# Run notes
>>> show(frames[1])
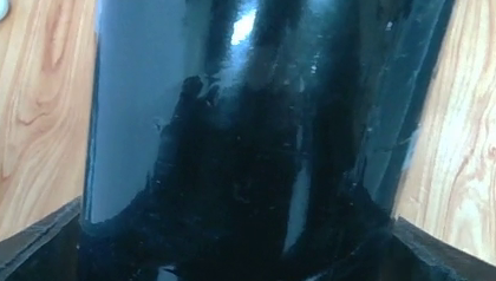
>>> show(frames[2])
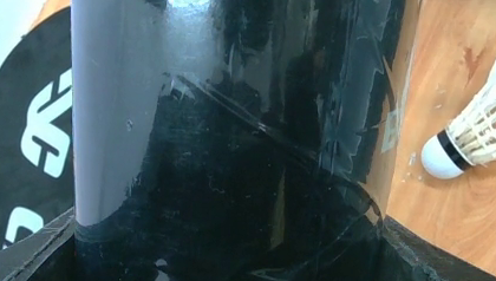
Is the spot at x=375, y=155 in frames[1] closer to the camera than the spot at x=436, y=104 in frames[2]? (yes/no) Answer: Yes
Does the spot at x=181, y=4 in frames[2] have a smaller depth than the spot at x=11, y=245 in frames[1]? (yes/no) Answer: Yes
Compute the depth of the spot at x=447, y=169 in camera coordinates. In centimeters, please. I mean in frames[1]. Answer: 27.5 centimetres
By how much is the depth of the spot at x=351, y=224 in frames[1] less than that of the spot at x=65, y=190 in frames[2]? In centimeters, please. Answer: 36.9 centimetres
